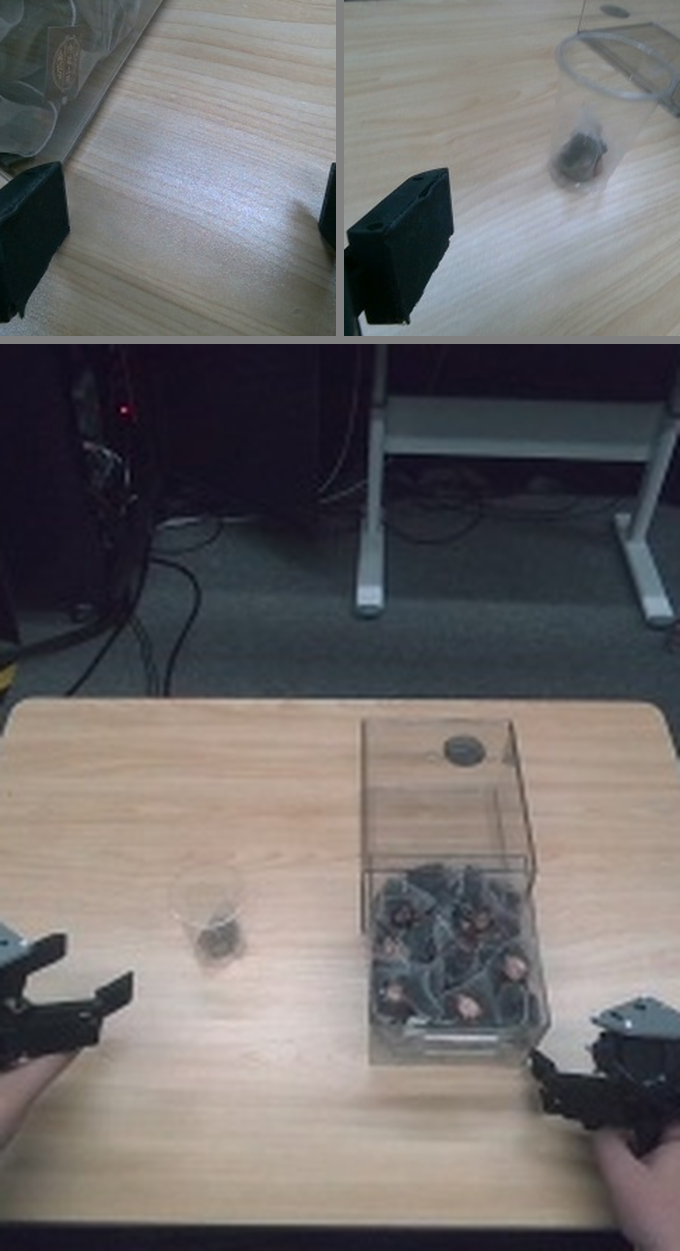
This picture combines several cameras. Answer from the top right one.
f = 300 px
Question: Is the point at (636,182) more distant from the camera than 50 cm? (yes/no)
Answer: No

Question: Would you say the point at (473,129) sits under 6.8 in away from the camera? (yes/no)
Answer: No

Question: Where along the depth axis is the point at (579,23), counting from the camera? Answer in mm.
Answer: 385 mm

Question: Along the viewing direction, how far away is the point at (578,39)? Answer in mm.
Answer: 187 mm

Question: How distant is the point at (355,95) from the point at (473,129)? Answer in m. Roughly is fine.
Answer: 0.11 m

